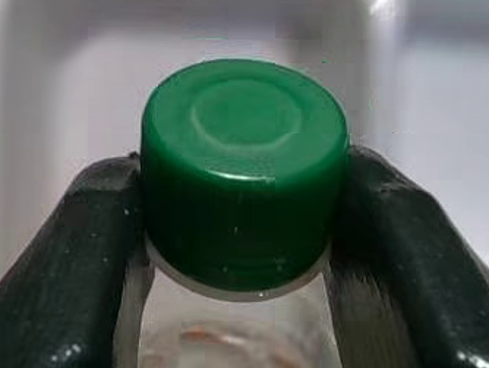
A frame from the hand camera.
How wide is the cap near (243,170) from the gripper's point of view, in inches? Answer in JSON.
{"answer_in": 1.1}
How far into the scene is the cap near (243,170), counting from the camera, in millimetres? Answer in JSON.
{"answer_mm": 77}
